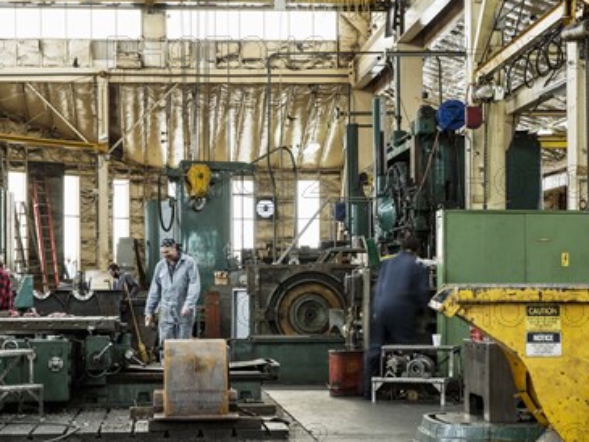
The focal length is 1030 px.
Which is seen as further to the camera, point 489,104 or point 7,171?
point 7,171

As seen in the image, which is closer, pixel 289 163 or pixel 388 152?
pixel 388 152

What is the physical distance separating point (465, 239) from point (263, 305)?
3545 millimetres

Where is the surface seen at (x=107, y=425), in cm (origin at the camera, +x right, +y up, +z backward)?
(-137, -149, -748)

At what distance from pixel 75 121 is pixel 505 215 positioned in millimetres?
13824

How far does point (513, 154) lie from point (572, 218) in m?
2.37

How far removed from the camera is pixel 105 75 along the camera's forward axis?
20071 mm

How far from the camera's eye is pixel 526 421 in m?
5.78

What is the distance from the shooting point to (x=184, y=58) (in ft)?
67.5

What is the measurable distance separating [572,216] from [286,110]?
1321 centimetres

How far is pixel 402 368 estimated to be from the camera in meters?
9.56

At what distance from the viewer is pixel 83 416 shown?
8.01 meters

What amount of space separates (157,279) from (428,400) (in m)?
2.78

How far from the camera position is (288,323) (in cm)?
1223

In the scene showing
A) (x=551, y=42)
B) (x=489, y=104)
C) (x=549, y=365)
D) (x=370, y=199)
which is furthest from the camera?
(x=370, y=199)

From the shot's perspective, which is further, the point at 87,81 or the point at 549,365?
the point at 87,81

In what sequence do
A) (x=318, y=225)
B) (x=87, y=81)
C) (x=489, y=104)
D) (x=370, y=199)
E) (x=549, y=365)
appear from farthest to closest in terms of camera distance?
(x=318, y=225), (x=87, y=81), (x=370, y=199), (x=489, y=104), (x=549, y=365)

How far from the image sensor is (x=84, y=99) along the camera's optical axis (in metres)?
20.8

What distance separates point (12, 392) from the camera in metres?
7.91

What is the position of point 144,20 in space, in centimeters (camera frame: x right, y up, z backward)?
(-299, 401, -2046)

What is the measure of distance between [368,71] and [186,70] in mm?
3812

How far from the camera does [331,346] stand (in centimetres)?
1180

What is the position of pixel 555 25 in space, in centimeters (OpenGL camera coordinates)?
(221, 166, -878)
